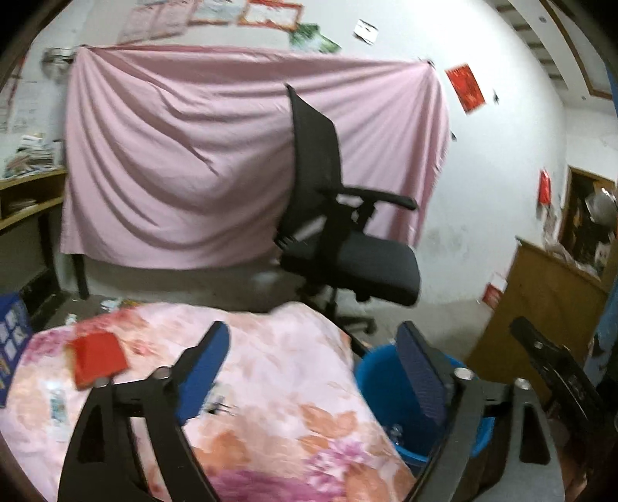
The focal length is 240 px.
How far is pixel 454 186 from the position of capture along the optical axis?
125.0 centimetres

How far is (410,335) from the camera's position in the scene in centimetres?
8.9

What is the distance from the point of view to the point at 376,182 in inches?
42.72

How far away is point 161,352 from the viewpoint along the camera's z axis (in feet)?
0.760

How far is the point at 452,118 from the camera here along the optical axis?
1067mm

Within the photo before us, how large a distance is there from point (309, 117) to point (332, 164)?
22.2 centimetres

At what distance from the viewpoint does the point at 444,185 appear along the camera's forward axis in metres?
1.227

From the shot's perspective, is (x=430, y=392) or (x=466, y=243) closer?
(x=430, y=392)

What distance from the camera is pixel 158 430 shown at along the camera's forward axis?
1.48 inches

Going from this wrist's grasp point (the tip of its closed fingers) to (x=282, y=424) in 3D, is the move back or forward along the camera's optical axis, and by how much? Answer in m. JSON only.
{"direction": "forward", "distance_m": 0.056}

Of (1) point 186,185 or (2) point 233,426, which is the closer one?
(2) point 233,426

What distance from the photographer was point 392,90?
36.06 inches

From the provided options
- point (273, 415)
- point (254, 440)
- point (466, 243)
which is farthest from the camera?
point (466, 243)

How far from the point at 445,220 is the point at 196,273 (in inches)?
58.17

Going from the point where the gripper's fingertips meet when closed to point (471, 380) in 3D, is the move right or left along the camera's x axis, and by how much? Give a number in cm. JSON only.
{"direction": "right", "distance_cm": 5.6}

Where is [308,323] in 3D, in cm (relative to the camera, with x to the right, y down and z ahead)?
(-0.2, 8.9, 33.0)

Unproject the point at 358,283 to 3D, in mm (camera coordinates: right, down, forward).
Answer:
(121, 57, 579)

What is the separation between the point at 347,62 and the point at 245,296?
1247 mm

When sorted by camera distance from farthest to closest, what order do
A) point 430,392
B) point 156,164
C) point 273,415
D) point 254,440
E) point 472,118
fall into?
point 472,118
point 156,164
point 273,415
point 254,440
point 430,392

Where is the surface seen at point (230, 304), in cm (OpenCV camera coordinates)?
(-40.6, 22.7, 115.6)

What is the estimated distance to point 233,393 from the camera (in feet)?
0.706

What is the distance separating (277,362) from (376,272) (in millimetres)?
420

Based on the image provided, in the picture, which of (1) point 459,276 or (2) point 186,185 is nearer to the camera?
(2) point 186,185

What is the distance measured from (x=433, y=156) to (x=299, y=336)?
1.116 m

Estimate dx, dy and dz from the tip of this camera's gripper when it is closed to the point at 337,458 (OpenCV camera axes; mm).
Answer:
(25, 140, 24)

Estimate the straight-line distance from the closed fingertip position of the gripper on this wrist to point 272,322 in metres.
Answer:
0.194

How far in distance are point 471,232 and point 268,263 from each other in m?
1.423
